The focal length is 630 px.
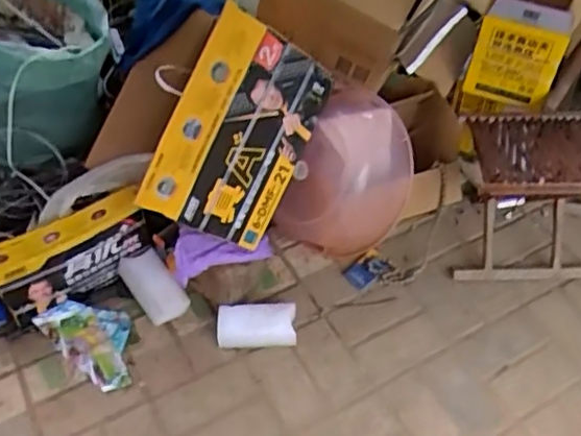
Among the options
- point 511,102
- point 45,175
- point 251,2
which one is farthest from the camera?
point 251,2

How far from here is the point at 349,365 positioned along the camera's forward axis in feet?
4.09

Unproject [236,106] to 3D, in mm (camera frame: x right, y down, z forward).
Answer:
(-95, -195, 1119)

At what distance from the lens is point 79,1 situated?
113.8cm

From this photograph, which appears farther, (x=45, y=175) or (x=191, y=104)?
(x=45, y=175)

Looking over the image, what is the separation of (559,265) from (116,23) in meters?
1.11

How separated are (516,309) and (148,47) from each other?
926 millimetres

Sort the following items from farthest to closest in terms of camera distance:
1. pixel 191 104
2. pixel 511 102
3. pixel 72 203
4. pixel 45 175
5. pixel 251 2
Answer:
pixel 251 2, pixel 511 102, pixel 45 175, pixel 72 203, pixel 191 104

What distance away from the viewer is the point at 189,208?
44.13 inches

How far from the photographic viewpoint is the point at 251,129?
1.16 meters

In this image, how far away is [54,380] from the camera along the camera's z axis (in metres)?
1.24

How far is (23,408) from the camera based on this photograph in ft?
4.00

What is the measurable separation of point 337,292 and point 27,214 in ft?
2.12

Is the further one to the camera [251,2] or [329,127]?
[251,2]

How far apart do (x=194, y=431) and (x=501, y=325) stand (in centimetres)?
66.2

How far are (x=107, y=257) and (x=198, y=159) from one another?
34.7 cm

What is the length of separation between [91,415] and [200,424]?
20.3 centimetres

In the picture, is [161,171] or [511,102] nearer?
[161,171]

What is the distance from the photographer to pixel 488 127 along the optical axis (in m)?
1.30

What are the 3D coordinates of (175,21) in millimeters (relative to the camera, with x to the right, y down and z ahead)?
(-218, -374, 1216)

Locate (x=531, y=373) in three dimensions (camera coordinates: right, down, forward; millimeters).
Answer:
(484, 313, 1258)

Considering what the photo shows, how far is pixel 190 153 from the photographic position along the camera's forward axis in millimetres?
1092

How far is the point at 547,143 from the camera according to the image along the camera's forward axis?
130.1cm
